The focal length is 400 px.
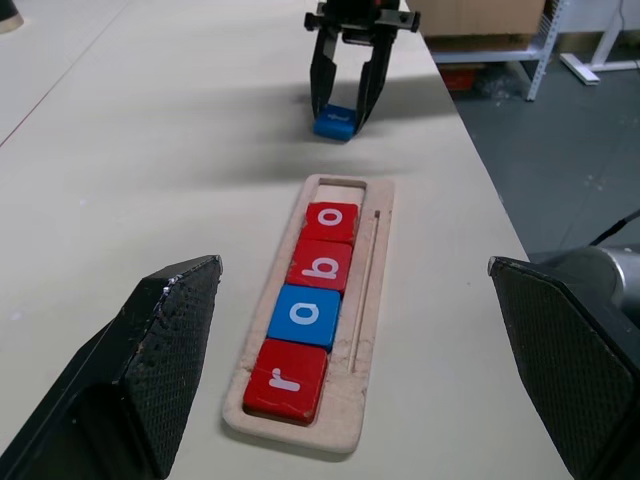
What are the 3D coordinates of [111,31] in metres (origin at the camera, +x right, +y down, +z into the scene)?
(-0.264, -0.270, 0.499)

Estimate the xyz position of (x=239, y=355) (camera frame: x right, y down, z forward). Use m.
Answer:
(-0.038, 0.055, 0.191)

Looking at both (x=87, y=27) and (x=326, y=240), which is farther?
(x=87, y=27)

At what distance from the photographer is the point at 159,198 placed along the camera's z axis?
27.2 centimetres

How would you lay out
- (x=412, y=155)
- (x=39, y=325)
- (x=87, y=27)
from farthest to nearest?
(x=87, y=27)
(x=412, y=155)
(x=39, y=325)

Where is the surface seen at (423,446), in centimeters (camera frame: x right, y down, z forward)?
(4.3, 8.4, 16.0)

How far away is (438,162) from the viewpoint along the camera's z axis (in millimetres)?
290

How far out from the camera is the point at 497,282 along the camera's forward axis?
3.86 inches

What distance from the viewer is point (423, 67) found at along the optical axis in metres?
0.39

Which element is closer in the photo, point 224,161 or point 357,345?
point 357,345

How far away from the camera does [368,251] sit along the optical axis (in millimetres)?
231

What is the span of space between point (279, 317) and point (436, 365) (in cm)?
7.8

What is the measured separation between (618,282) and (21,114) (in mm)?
552

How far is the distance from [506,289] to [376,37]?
0.26 meters

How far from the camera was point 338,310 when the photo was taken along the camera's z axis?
200mm

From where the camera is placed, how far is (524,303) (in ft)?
0.28

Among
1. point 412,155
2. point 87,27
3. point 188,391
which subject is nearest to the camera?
point 188,391

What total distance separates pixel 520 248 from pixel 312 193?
13.4 centimetres

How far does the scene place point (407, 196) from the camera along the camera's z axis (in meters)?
0.27

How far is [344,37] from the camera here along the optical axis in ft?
1.01

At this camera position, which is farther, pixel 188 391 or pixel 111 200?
pixel 111 200

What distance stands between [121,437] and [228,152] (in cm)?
26.5

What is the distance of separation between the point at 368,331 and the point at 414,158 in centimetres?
15.3
